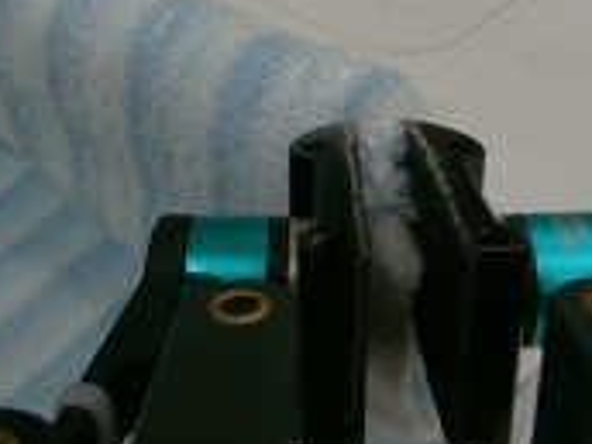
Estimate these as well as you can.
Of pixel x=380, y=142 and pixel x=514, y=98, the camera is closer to pixel x=380, y=142.
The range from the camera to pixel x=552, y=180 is 19.9 cm.
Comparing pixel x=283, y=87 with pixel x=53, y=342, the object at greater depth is pixel x=53, y=342.
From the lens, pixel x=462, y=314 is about 7.8 cm away.
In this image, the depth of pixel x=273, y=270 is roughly 7.8 cm.
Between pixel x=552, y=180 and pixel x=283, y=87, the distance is 11.4 cm.
